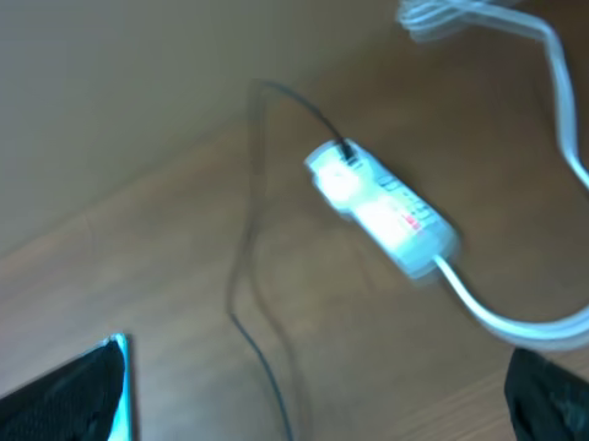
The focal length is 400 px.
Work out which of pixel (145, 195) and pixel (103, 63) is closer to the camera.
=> Pixel (103, 63)
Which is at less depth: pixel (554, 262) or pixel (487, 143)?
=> Pixel (554, 262)
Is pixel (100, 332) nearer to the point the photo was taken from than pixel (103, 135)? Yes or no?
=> Yes
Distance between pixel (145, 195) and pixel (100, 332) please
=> 0.229 meters
